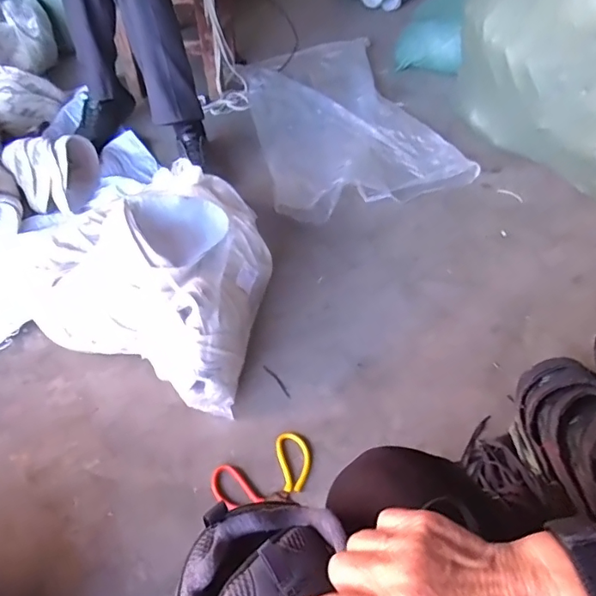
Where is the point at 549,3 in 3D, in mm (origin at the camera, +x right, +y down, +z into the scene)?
(515, -602, 1052)

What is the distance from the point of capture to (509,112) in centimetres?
125.7

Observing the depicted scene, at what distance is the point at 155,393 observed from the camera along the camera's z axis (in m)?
0.939

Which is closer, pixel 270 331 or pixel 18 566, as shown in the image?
pixel 18 566

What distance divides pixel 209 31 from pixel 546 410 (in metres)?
1.376

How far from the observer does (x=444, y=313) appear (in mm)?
1036

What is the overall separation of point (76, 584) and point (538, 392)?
74.8 centimetres

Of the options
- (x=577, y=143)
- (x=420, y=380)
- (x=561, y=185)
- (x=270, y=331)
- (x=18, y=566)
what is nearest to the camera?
(x=18, y=566)

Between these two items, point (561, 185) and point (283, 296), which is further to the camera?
point (561, 185)

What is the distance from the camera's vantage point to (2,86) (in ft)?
4.880

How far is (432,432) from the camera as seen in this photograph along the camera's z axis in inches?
34.75

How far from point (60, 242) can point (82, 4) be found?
0.604 m

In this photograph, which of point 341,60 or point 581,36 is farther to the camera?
point 341,60

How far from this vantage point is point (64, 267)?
982mm

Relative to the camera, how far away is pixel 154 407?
3.027 feet

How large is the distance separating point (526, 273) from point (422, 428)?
0.502 meters

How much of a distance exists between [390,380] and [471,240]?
0.479m

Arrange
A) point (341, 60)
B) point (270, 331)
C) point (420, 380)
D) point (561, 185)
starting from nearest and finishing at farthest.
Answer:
1. point (420, 380)
2. point (270, 331)
3. point (561, 185)
4. point (341, 60)

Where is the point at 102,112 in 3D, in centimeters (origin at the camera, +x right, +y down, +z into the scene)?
(-55.6, -52.7, 146.8)

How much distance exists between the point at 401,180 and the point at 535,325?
530 mm

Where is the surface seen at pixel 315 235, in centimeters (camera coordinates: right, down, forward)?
(4.3, -15.2, 124.9)

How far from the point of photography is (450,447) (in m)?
0.870

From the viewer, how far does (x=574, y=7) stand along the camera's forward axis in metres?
1.025
